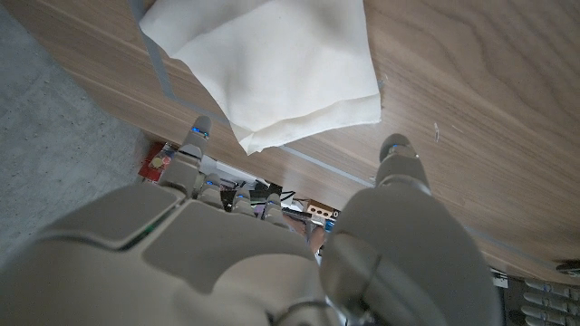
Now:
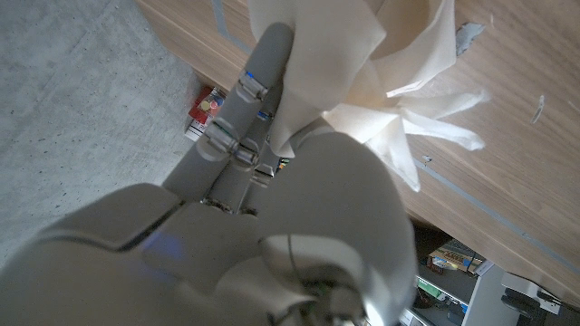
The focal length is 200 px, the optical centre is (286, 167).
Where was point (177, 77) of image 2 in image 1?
[122, 139]
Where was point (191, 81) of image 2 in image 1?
[139, 139]
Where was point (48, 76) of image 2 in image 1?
out of view
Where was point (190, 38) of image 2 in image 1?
[135, 103]
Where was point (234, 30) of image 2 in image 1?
[181, 93]
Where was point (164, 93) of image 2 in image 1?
[108, 158]
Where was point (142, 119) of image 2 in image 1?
[82, 189]
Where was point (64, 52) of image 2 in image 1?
out of view
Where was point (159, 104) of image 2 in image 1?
[102, 170]
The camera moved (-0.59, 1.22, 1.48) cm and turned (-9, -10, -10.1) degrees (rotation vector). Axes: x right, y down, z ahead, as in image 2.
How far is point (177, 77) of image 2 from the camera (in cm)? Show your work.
In image 1: (122, 139)
Lens distortion: small, but non-square pixels can throw off triangulation
Depth ≈ 70.6 cm
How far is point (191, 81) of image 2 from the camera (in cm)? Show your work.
In image 1: (139, 139)
Lens distortion: small, but non-square pixels can throw off triangulation
Depth ≈ 80.9 cm
